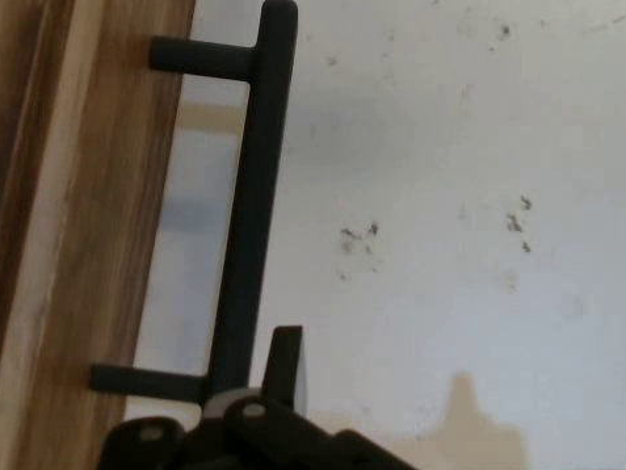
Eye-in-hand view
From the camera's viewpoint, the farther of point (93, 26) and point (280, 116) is point (280, 116).
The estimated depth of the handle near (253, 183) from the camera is 29.4 cm.
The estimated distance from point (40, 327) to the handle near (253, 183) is 9.2 cm.
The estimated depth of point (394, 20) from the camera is 38.3 cm.
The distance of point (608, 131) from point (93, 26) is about 23.2 cm.
